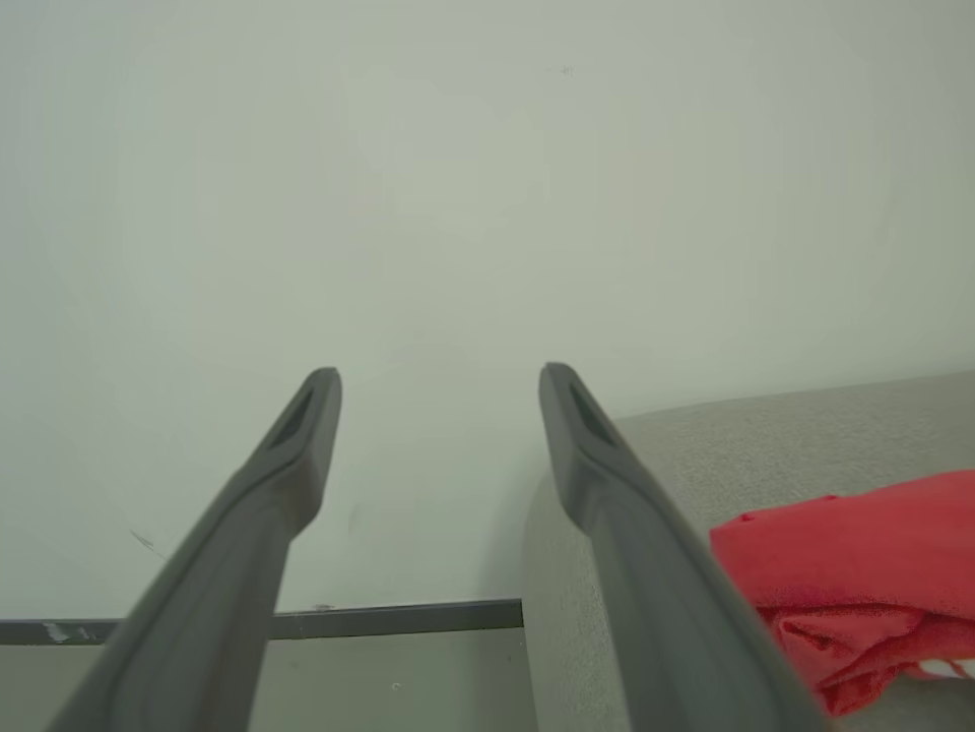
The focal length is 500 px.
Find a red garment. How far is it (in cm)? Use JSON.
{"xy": [900, 558], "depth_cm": 16.0}
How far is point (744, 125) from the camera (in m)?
0.346
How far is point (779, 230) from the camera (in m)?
0.376
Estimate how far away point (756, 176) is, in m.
0.360
